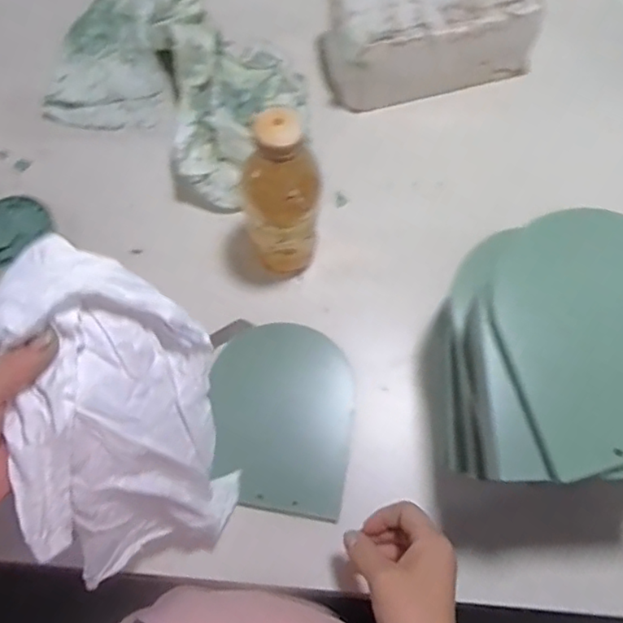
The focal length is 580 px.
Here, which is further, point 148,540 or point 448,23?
point 448,23

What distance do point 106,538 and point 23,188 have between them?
1.369 ft

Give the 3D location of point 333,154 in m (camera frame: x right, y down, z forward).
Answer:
(0.025, -0.179, 0.657)

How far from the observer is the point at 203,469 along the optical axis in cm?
45.0

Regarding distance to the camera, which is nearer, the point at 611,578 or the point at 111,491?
the point at 111,491

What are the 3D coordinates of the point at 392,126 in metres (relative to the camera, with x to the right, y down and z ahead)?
(0.095, -0.218, 0.677)

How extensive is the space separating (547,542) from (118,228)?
21.03 inches

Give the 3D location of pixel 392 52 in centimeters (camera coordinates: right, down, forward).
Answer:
(8.4, -26.9, 59.7)

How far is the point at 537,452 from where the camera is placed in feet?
1.23

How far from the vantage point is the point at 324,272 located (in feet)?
2.04

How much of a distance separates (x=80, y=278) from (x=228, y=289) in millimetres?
277

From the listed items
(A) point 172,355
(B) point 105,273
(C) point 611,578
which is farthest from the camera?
(C) point 611,578

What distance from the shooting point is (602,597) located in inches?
20.59

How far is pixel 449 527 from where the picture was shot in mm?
561

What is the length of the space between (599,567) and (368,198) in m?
0.43

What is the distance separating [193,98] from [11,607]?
510 mm

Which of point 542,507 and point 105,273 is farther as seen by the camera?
point 542,507

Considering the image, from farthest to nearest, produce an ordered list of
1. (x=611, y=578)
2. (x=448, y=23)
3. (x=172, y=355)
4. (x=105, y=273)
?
(x=448, y=23) → (x=611, y=578) → (x=172, y=355) → (x=105, y=273)

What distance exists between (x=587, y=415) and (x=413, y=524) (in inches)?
6.45

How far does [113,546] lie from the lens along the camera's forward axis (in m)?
0.44

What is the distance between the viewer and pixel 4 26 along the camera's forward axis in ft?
2.41

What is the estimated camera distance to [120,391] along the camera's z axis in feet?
1.18

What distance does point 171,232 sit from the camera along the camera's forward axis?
628 millimetres
